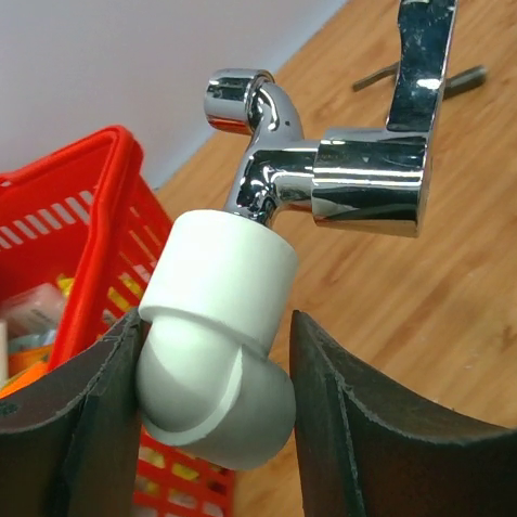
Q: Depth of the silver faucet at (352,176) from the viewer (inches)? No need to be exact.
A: 5 in.
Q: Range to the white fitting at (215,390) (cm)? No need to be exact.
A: 11 cm.
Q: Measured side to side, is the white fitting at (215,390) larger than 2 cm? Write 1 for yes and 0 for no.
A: 1
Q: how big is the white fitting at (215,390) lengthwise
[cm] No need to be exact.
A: 6 cm.
